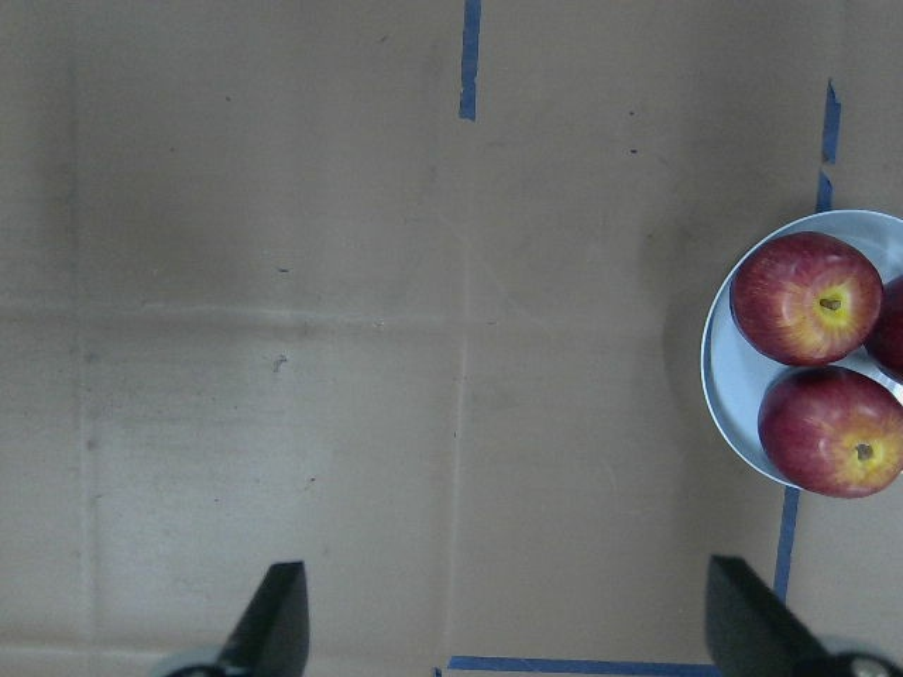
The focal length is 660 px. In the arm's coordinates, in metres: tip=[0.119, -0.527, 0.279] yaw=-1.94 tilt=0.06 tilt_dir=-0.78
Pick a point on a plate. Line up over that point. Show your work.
Plate: pixel (738, 374)
Going straight down, the gripper lands at: (466, 406)
Gap right in the picture ≈ 0.179 m
Gap up in the picture ≈ 0.018 m
Picture right, in the arm's axes = (cos(yaw), sin(yaw)) = (cos(-1.94), sin(-1.94)) = (-0.361, -0.933)
Picture up, in the arm's axes = (-sin(yaw), cos(yaw)) = (0.933, -0.361)
Move = gap right × picture right + gap up × picture up = 0.179 × (-0.361, -0.933) + 0.018 × (0.933, -0.361) = (-0.048, -0.174) m
Target = tip + move = (0.119, -0.527) + (-0.048, -0.174) = (0.071, -0.701) m
Distance to move = √((-0.048)² + (-0.174)²) = 0.180 m
Lined up to begin with (within 0.02 m)? 0.180 ≥ 0.02, so no
